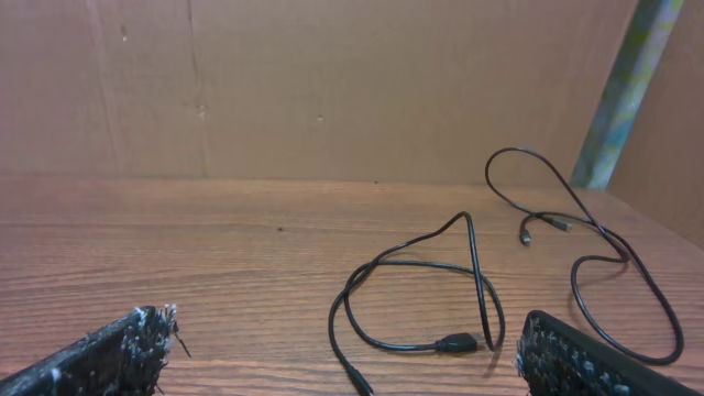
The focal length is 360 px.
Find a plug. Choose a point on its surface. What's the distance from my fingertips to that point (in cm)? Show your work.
Where the fingertips would meet: pixel (348, 327), depth ~ 9.5 cm
Plug: pixel (458, 342), depth ~ 31.0 cm
Forward = object depth - fingertip depth = 31.0 - 9.5 = 21.5 cm
Right of the fingertips ~ 9.6 cm
Down from the fingertips ~ 9.3 cm
Total distance = sqrt(forward**2 + right**2 + down**2) = sqrt(21.5**2 + 9.6**2 + 9.3**2) = 25.3 cm
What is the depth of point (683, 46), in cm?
53.9
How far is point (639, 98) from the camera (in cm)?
60.7
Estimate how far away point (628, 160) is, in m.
0.63
